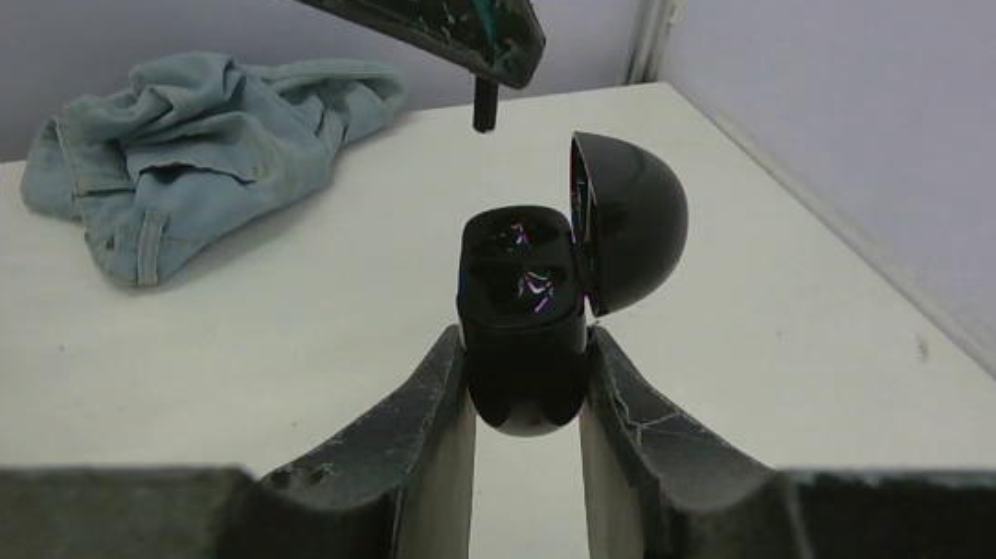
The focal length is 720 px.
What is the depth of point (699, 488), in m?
0.071
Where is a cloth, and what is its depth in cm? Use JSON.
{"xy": [169, 162], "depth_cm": 55.1}
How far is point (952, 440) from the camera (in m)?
0.526
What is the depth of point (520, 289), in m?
0.115
